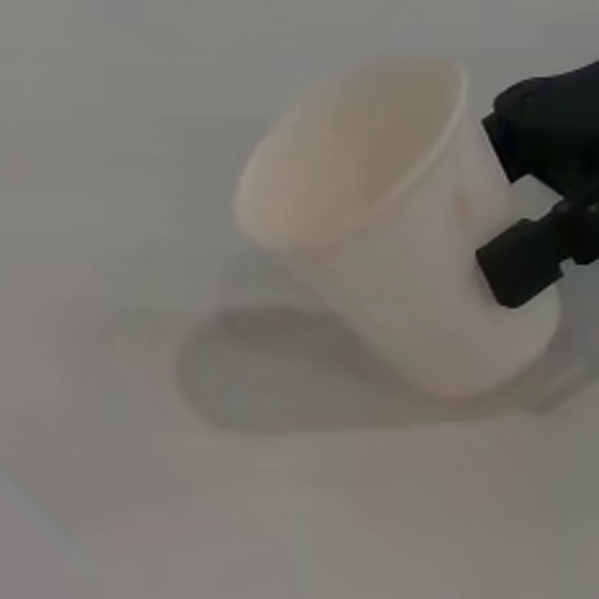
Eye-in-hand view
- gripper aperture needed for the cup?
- 6.4 cm
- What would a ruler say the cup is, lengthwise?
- 10.2 cm
